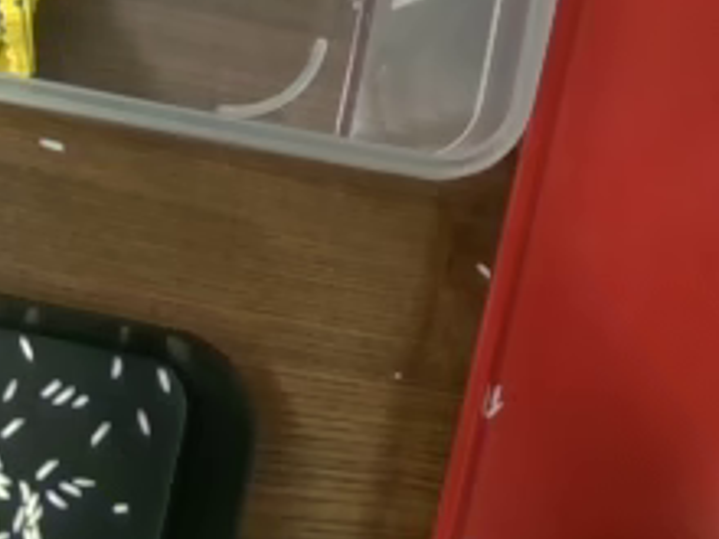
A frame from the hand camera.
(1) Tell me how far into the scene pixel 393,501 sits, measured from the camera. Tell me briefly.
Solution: 12.4 in.
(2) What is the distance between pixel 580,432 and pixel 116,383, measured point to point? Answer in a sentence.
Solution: I get 5.6 in.
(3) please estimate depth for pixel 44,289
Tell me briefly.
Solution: Roughly 11.2 in.
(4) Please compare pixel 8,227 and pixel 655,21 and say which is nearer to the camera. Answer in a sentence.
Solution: I'd say pixel 8,227.
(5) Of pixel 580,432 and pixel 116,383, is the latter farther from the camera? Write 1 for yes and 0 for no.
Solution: 0
